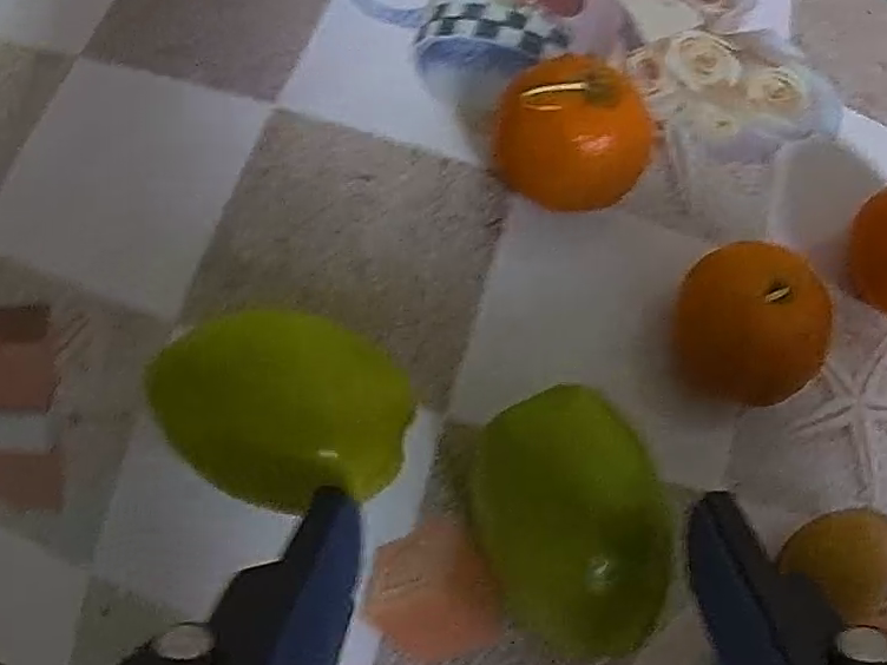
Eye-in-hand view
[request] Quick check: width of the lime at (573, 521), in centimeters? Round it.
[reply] 3 cm
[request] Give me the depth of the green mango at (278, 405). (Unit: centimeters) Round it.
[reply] 12 cm
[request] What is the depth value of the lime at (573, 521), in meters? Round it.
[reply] 0.12 m
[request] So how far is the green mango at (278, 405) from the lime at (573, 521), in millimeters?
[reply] 56 mm
